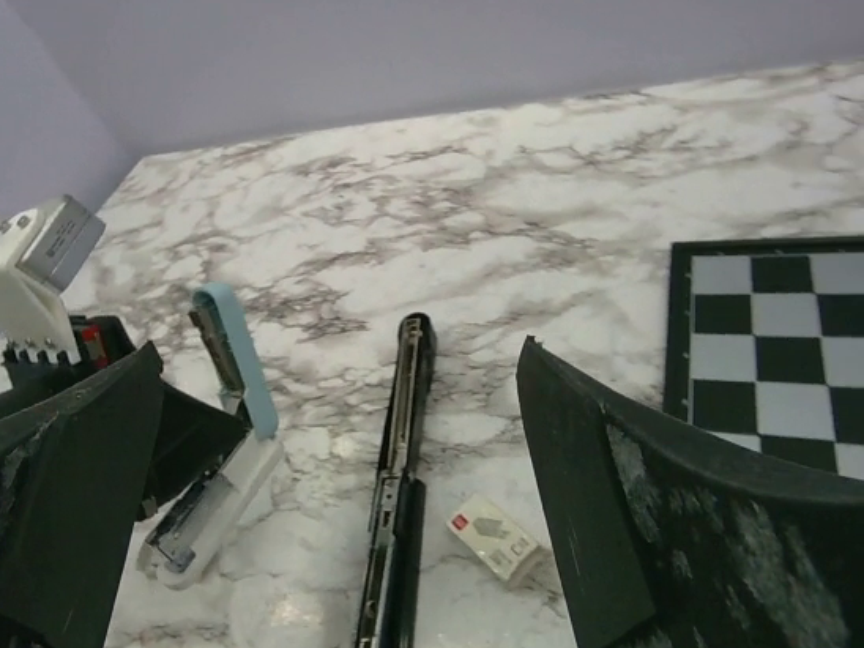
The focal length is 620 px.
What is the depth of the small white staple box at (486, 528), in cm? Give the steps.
Actual size ≈ 5.5 cm
Endpoints: (463, 504), (528, 570)
Size in the image = √((528 - 463)² + (570 - 504)²) = 93 px
Distance = focal length · actual size / size in the image = 620 · 5.5 / 93 = 36.7 cm
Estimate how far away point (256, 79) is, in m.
0.830
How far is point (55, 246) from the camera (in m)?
0.270
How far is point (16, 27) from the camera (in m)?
0.876
